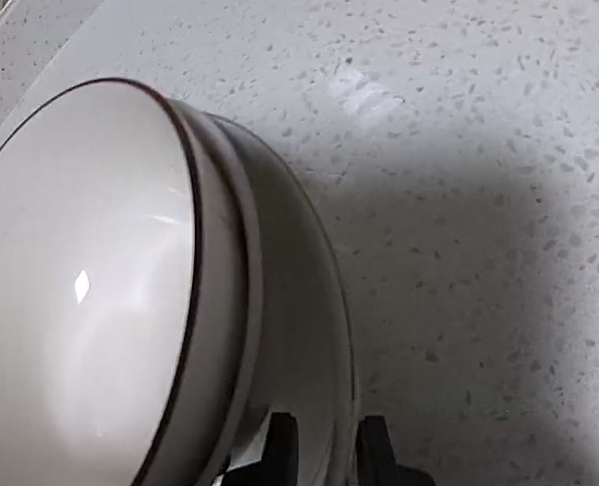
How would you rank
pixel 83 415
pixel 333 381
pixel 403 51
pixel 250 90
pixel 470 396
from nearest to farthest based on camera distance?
pixel 333 381 < pixel 470 396 < pixel 83 415 < pixel 403 51 < pixel 250 90

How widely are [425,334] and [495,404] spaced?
0.031 meters

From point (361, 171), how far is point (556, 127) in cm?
7.1

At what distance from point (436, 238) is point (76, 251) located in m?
0.121

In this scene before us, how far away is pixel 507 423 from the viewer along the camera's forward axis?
12.5cm

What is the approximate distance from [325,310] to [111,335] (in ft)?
0.291

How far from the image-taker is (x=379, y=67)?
184 mm

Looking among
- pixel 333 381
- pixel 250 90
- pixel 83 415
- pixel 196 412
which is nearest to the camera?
pixel 196 412

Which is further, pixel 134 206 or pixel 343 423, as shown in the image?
pixel 134 206

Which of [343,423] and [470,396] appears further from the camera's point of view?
[470,396]

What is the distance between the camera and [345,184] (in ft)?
0.579

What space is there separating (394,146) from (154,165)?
83 millimetres

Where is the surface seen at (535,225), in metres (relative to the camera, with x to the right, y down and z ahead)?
(0.072, -0.007, 0.138)

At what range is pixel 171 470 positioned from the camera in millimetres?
84

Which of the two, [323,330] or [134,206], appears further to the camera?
[134,206]

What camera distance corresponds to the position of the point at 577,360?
0.396 feet

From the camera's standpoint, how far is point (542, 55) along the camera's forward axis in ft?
0.497

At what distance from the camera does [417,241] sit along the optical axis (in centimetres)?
15.6

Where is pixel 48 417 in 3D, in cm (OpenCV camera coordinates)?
(-9.1, 5.9, 15.0)

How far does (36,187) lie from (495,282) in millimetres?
151

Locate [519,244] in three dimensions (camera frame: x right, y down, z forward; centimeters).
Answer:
(6.7, -0.1, 13.9)

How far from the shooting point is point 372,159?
0.570 feet

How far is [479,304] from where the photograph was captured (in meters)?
0.140
